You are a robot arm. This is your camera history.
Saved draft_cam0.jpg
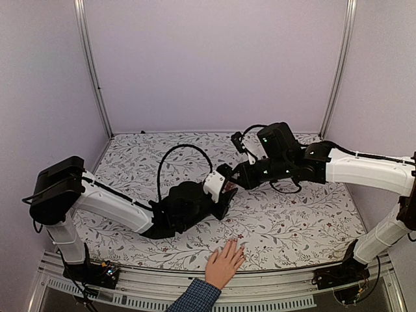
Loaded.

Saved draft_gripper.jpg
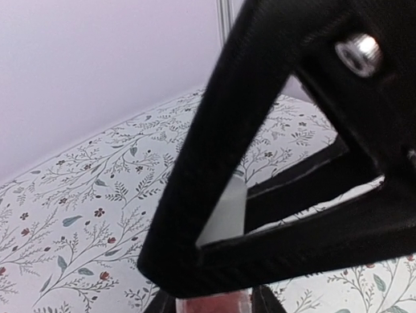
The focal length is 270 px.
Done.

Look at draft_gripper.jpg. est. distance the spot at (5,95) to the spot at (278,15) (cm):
56.4
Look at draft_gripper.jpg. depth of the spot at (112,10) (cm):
50.7
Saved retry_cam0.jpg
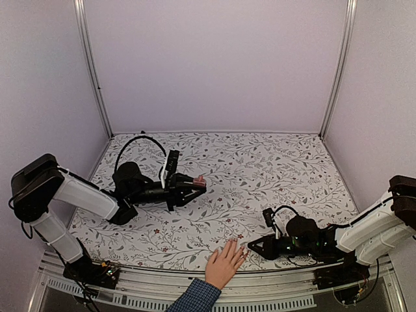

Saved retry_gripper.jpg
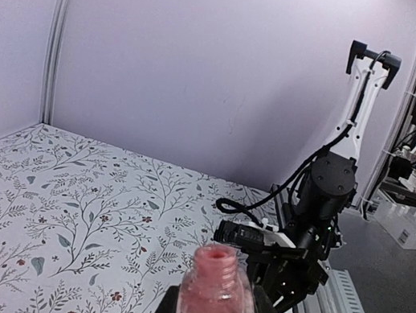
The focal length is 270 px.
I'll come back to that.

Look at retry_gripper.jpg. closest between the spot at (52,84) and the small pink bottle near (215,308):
small pink bottle near (215,308)
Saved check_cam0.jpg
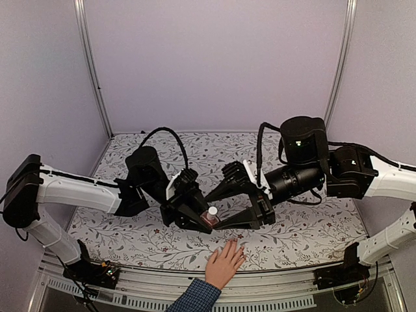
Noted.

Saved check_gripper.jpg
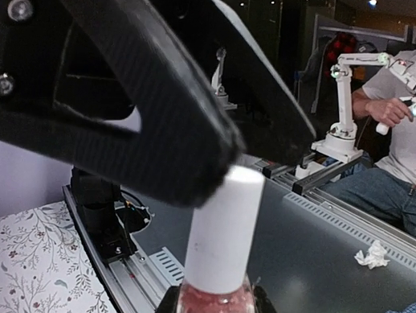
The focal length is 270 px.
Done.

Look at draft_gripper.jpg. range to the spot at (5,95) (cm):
42.0
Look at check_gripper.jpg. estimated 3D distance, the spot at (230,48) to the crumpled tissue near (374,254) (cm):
50.3
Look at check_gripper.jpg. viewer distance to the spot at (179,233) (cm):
52.1
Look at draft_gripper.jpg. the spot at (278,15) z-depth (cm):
3.4
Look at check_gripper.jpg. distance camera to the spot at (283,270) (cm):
43.8
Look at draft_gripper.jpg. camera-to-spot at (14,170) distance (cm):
47.6
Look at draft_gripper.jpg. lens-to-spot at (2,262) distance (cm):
29.1
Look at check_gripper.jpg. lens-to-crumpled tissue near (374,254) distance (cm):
42.9
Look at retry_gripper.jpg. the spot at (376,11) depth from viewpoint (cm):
56.6
